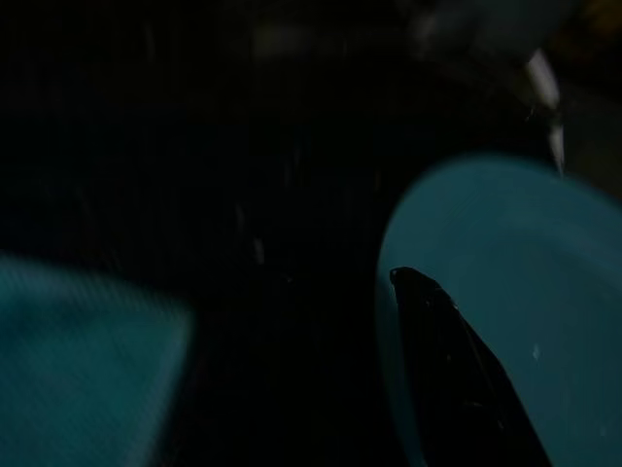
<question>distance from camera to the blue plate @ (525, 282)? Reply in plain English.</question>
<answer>18.0 centimetres, roughly.</answer>
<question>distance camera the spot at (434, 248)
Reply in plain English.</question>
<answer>Roughly 16.0 centimetres from the viewpoint.</answer>
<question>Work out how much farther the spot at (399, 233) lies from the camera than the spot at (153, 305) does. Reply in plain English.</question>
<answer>About 3.4 centimetres.</answer>
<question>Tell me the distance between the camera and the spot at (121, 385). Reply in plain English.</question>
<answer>Around 11.2 centimetres.</answer>
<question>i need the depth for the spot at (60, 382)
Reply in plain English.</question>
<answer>I'd estimate 10.9 centimetres.</answer>
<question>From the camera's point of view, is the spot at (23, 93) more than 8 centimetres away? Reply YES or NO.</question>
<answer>YES</answer>
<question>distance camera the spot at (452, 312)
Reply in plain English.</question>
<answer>About 8.6 centimetres from the camera.</answer>
